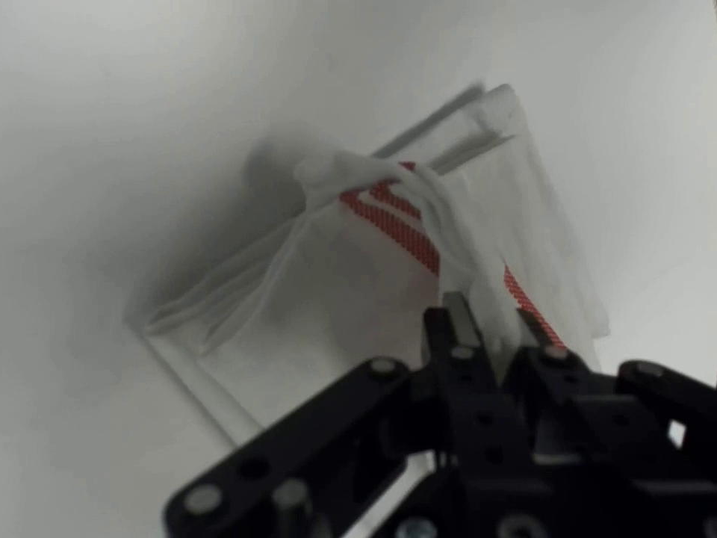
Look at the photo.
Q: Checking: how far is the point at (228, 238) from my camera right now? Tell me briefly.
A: About 22 cm.
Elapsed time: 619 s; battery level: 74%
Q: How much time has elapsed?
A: The elapsed time is 619 s.
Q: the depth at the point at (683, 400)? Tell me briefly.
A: I'd say 11 cm.
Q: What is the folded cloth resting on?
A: The folded cloth is resting on a plain white surface.
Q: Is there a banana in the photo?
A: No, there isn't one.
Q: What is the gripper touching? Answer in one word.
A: Cloth
